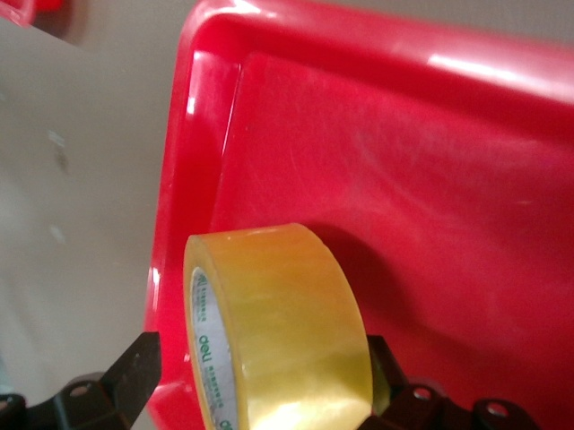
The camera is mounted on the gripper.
The surface at column 464, row 47 — depth in inches? Just the number.
4

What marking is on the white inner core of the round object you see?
Green printed text reading "deli"

Estimate the camera's range to the spot seen at column 403, row 179. Measure in inches. Just the number.
6

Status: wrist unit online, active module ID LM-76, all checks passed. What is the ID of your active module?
My active module ID is LM-76.

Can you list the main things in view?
I can see a roll of yellowish tape, a red tray, part of another red object in the corner, a grey surface and my black gripper jaws.

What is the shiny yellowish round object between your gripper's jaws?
It is a roll of packing tape.

What's the distance from my viewpoint to the tape seen at column 287, row 331 in inches? Just the number.
5

Tell me which of the surface at column 434, row 211 and the surface at column 548, row 261 is more distant from the lens.
surface at column 434, row 211

